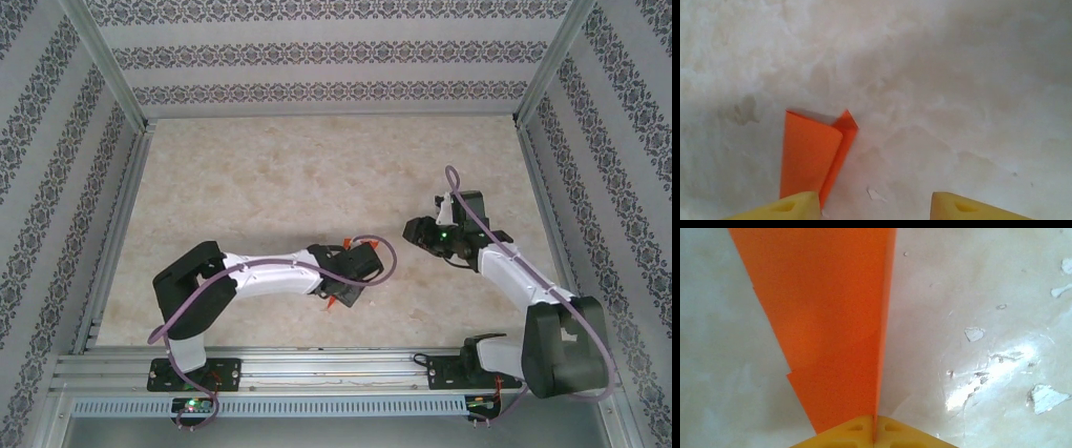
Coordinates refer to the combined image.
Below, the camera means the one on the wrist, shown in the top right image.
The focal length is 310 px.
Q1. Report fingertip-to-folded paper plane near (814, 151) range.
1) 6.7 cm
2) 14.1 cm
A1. 2)

